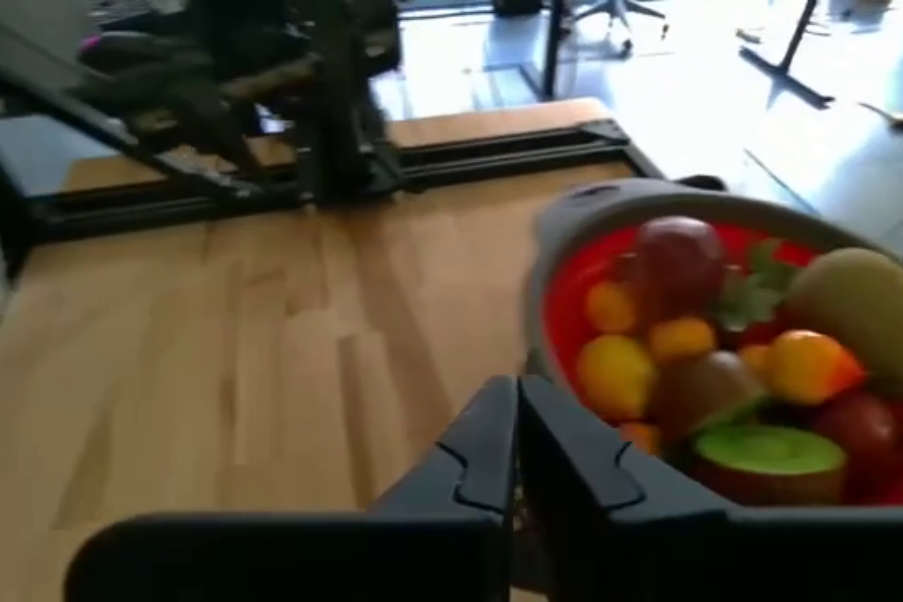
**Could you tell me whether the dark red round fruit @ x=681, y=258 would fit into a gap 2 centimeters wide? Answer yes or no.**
No

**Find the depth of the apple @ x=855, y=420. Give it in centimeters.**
21.5

